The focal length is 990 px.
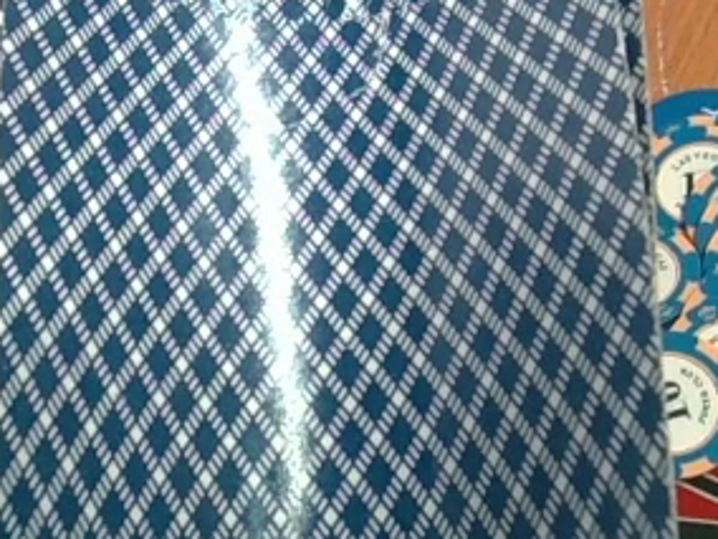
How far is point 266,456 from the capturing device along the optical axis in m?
0.073

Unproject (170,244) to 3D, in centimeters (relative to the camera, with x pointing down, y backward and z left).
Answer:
(-0.2, -7.7, 1.5)

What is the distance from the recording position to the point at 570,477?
72 millimetres

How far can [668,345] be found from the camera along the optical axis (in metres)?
0.276

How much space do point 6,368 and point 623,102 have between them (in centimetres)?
5.2

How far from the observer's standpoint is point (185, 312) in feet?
0.248

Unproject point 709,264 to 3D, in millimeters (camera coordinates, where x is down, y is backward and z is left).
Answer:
(-2, -289, -100)

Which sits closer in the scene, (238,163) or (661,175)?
(238,163)

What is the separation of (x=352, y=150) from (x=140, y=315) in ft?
0.071

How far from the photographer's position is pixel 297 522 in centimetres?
7.2

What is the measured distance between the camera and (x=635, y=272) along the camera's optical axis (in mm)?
76

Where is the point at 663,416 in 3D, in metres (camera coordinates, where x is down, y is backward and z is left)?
(0.010, -0.072, -0.022)

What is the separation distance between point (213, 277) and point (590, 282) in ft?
0.094

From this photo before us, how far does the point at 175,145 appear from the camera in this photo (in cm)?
8.0

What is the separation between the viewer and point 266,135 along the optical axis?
81 mm

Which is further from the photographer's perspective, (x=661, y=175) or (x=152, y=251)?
(x=661, y=175)

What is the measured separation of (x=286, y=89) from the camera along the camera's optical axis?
8.3cm

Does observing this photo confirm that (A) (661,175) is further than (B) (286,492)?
Yes
